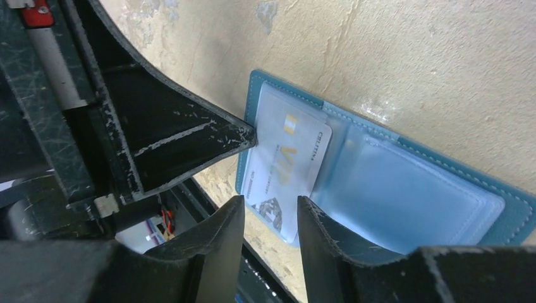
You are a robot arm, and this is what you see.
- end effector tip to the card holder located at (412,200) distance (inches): 3
